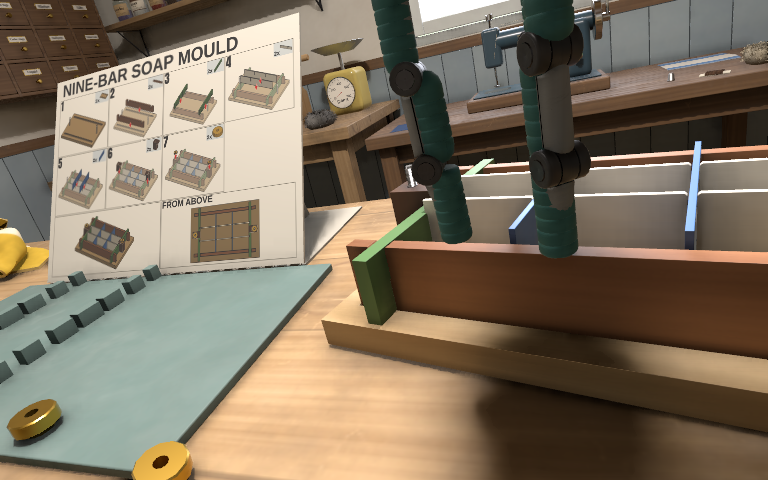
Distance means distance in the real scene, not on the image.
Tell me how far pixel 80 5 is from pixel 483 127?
186.4 centimetres

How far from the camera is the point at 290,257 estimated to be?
0.53m

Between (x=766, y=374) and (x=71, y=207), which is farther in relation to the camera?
(x=71, y=207)

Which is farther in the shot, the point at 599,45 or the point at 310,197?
the point at 310,197

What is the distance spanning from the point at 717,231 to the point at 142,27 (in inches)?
104.02

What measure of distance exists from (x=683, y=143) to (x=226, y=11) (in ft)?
6.69

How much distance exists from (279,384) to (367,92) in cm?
175.2

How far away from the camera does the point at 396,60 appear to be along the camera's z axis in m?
0.20

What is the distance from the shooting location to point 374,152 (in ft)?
7.28

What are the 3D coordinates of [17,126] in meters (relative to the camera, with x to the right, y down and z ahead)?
(-1.526, -0.472, 1.945)

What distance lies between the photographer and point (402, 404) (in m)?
0.28

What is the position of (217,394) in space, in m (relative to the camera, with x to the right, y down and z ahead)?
(-0.114, 0.106, 0.321)

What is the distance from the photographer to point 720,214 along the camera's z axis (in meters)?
0.27

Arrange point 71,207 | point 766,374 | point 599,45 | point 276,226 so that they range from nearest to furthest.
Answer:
1. point 766,374
2. point 276,226
3. point 71,207
4. point 599,45

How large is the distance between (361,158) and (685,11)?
1384mm

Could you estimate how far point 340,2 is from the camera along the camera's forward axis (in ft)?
6.53

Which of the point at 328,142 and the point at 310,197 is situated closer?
the point at 328,142

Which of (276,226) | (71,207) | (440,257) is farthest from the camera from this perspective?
(71,207)

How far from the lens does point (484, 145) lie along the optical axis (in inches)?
59.37

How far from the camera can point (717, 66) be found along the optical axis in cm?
139.0

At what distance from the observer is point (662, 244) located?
289mm

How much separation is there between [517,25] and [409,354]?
6.041 feet

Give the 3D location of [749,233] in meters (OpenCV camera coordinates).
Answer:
(0.205, -0.004, 0.263)
